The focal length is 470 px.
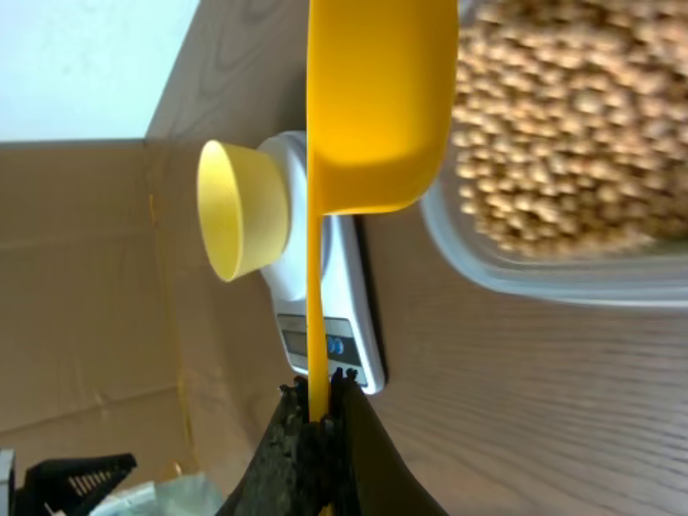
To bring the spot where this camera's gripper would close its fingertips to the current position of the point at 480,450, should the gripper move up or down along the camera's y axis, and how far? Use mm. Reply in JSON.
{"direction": "down", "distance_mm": 82}

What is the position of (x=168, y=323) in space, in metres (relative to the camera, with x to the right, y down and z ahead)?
(-0.418, 0.155, 1.078)

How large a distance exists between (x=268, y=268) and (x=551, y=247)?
11.46 inches

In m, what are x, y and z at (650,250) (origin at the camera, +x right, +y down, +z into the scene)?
(0.087, -0.002, 0.138)

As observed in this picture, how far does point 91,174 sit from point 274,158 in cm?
82.6

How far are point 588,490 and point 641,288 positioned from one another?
153mm

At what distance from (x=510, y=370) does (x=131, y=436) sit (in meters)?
1.018

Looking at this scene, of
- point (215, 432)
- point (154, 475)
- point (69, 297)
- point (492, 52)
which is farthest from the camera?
point (154, 475)

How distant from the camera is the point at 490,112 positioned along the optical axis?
0.176 m

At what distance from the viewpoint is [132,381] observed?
3.382 ft

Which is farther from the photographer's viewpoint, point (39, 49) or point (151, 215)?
point (151, 215)

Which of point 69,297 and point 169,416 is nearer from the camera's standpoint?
point 69,297

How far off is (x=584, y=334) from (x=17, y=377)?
1072 millimetres

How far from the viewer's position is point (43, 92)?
77.9 cm

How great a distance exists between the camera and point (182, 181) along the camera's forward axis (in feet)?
2.685

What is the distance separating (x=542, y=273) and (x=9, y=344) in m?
1.085

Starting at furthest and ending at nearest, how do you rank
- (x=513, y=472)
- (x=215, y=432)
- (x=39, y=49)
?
(x=215, y=432) → (x=39, y=49) → (x=513, y=472)

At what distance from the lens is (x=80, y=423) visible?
971 millimetres

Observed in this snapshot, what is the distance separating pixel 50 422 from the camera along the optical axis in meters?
0.942

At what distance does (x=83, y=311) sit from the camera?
38.76 inches

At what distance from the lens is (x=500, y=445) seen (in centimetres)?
27.2

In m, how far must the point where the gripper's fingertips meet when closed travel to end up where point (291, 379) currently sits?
0.437

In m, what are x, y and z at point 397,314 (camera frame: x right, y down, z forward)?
(0.038, 0.040, 0.335)

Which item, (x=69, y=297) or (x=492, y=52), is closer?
(x=492, y=52)

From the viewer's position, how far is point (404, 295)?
1.070 ft

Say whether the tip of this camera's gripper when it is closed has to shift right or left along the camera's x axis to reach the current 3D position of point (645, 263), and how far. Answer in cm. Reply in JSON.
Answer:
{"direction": "right", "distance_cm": 8.6}

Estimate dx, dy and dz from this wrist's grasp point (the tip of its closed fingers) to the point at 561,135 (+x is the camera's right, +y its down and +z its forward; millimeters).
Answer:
(81, -76, 68)
